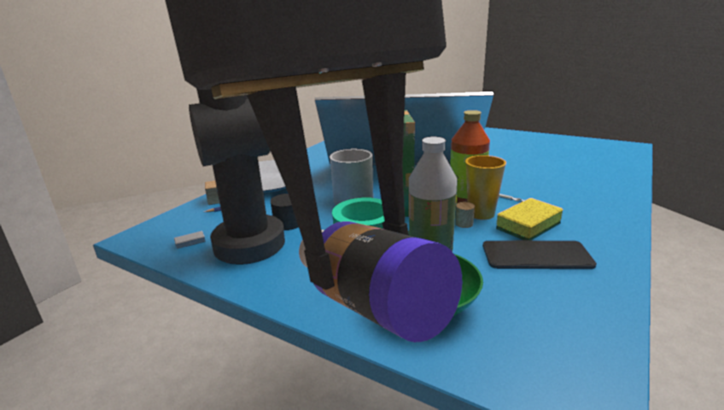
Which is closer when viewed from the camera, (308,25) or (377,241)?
(308,25)

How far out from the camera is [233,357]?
5.745 feet

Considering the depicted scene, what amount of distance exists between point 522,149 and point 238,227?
772 mm

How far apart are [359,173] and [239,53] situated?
24.53 inches

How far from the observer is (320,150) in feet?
3.86

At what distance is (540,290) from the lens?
574mm

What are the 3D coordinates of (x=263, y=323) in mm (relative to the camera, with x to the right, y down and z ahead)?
(-127, 153, 557)

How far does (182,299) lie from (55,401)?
2.112 feet

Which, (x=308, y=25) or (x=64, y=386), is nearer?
(x=308, y=25)

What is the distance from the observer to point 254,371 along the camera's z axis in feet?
5.51

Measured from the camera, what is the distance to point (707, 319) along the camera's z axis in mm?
1840

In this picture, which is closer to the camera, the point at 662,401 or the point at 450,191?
the point at 450,191

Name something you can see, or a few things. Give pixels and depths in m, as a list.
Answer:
- phone (538, 254): 0.639 m
- bottle (392, 278): 0.208 m
- mug (352, 175): 0.803 m
- sponge (528, 219): 0.699 m

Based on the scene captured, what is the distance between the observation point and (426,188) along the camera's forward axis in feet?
1.91

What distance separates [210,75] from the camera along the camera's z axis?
0.621ft

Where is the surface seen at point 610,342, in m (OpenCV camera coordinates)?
(0.278, 0.155, 0.483)

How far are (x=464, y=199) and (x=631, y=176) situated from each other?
0.40 meters

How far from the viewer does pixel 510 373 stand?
1.475 ft
